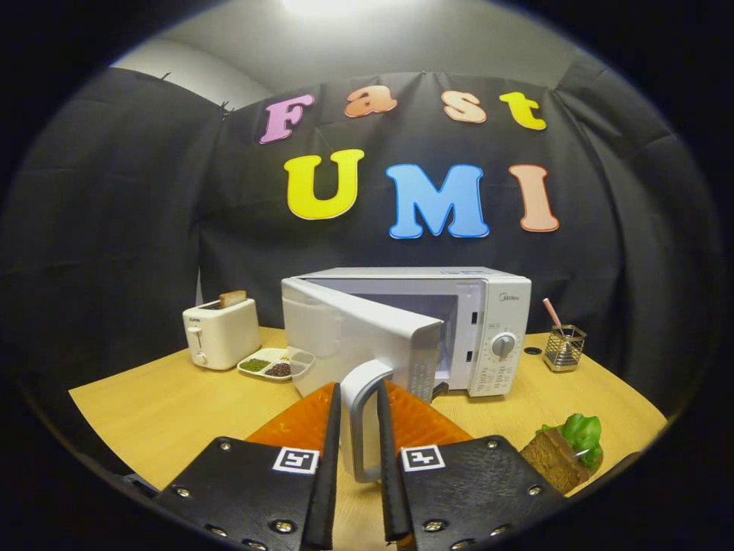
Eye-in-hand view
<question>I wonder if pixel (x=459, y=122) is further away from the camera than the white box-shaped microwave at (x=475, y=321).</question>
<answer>yes</answer>
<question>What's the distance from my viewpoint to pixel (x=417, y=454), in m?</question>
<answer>about 0.061m</answer>
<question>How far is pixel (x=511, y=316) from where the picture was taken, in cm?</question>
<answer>about 33.3cm</answer>
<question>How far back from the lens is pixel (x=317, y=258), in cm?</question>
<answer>about 89.4cm</answer>
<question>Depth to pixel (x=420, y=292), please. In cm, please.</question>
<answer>about 38.3cm</answer>
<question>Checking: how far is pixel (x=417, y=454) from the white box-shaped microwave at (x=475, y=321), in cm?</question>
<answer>about 34.7cm</answer>
